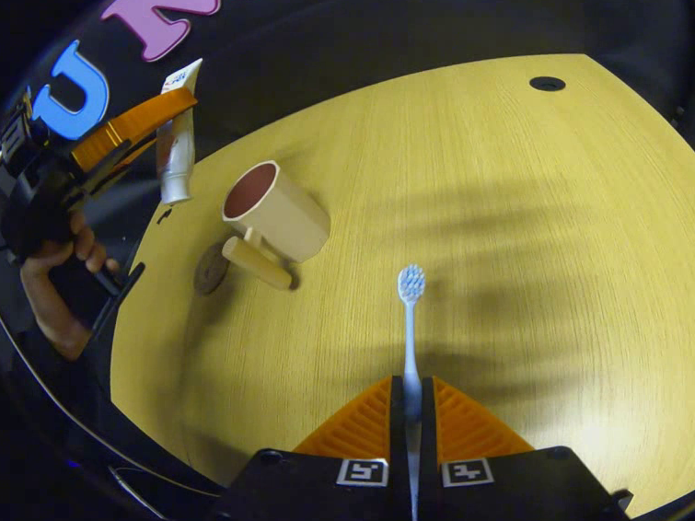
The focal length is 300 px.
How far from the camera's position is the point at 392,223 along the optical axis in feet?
1.00

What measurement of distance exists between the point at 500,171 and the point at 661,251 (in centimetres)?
19.2

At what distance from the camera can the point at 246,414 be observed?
28.9 cm

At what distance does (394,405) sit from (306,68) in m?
0.56

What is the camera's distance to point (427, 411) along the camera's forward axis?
102 mm

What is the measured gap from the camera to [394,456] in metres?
0.07

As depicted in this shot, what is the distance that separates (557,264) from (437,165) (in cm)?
18.5

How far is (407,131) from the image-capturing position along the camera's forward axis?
0.37m

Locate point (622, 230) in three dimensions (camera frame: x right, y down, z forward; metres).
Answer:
(0.239, -0.030, 0.176)

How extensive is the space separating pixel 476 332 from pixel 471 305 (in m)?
0.03

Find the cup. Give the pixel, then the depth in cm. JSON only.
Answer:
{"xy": [276, 212], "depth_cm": 28.2}

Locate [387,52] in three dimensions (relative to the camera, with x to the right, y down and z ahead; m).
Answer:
(0.044, -0.402, 0.387)

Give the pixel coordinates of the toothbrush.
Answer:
(409, 329)

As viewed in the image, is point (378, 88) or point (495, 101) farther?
point (378, 88)

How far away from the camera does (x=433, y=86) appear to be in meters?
0.39

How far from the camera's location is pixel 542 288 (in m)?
0.20

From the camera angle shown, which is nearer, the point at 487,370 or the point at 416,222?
the point at 487,370

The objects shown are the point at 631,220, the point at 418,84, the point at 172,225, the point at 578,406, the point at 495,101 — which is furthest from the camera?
the point at 172,225

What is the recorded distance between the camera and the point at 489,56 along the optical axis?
36.1cm
